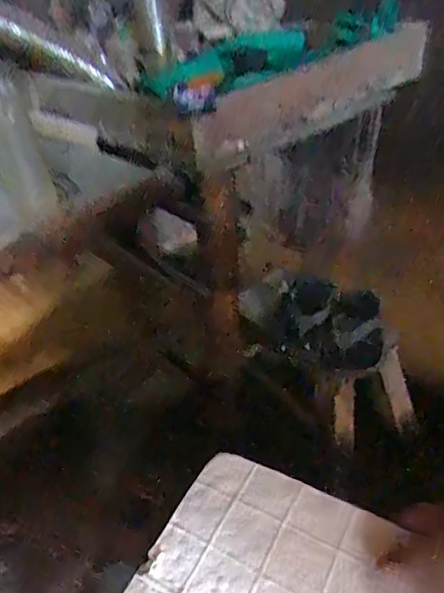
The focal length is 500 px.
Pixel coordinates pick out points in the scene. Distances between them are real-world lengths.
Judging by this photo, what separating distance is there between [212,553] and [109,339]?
83.9 centimetres

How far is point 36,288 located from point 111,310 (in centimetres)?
19.5

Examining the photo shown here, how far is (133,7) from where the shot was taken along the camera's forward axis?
3.284 feet

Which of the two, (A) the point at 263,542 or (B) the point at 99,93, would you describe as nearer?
(A) the point at 263,542

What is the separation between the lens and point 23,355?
134.9 centimetres

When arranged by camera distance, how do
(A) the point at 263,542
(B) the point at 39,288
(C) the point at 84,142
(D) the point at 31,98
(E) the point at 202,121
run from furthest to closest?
(B) the point at 39,288, (D) the point at 31,98, (C) the point at 84,142, (E) the point at 202,121, (A) the point at 263,542

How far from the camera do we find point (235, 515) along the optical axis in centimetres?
60.0

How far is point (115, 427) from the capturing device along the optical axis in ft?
4.373

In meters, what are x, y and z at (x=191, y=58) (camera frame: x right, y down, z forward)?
(-0.069, -0.502, 1.141)

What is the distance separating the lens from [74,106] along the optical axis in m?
1.001

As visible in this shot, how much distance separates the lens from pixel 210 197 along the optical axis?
3.113 ft

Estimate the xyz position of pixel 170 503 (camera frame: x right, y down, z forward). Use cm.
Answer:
(-13.8, 55.9, 130.2)

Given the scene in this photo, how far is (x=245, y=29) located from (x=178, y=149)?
38.8 centimetres

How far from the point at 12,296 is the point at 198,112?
768mm

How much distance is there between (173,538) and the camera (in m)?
0.587

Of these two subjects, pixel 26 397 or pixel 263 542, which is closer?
pixel 263 542

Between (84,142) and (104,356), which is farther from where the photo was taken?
(104,356)

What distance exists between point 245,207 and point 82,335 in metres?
0.635

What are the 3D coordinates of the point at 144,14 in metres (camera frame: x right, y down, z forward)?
(-0.148, -0.519, 0.998)

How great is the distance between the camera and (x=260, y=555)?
561mm

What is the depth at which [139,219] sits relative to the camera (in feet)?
3.492

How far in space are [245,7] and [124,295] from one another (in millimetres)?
642

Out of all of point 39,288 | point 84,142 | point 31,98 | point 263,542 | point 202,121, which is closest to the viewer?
point 263,542
